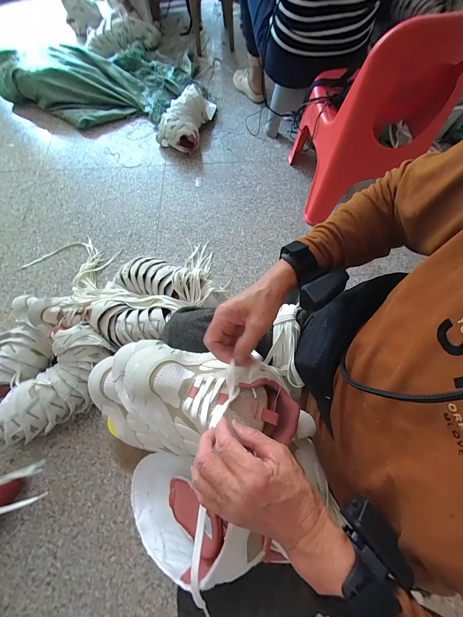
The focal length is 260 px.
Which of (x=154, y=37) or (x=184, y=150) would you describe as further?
(x=154, y=37)

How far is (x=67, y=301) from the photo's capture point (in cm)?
81.8

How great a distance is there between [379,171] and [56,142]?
1468 mm

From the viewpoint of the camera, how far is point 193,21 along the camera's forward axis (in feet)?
4.71

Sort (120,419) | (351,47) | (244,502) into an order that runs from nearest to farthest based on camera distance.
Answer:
(244,502) → (120,419) → (351,47)

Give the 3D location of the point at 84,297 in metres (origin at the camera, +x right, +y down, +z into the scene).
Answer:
(-0.483, -0.038, 0.844)

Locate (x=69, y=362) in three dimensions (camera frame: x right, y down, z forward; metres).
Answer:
(-0.463, 0.155, 0.732)

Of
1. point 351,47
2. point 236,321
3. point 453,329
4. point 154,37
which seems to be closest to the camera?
point 453,329

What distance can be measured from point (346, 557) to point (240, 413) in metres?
0.17

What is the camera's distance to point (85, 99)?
125.1 cm

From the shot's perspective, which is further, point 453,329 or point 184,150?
point 184,150

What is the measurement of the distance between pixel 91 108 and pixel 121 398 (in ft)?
4.97

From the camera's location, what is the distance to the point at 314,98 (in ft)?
2.86

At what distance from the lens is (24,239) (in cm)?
106.3

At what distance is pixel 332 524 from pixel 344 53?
128.4cm

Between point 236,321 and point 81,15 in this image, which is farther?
point 81,15

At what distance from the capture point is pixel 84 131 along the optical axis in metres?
1.27

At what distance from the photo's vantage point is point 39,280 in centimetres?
100.3

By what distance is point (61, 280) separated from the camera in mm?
1001

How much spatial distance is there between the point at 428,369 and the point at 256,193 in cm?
104.0

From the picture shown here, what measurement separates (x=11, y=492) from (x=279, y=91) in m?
1.68

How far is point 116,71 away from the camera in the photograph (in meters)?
1.28

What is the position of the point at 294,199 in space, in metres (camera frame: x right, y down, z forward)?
(0.265, -0.460, 1.085)
